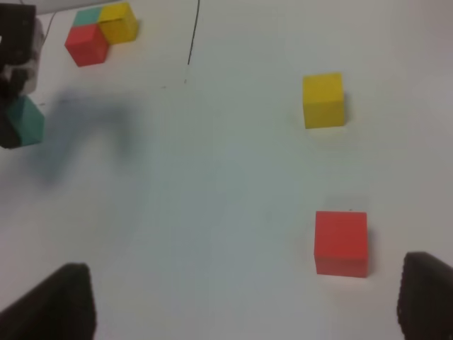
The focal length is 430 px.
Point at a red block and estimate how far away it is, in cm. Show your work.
Position in the image: (341, 241)
Opposite edges: (341, 211), (341, 275)
Apparent span = 275 - 211 = 64 px
Actual span ~ 5.0 cm
Distance = focal length * actual span / apparent span = 430 * 5.0 / 64 = 33.6 cm
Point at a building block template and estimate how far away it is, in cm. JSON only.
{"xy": [99, 29], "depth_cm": 55.0}
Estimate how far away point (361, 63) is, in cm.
46.5
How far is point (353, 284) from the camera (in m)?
0.329
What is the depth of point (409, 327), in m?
0.114
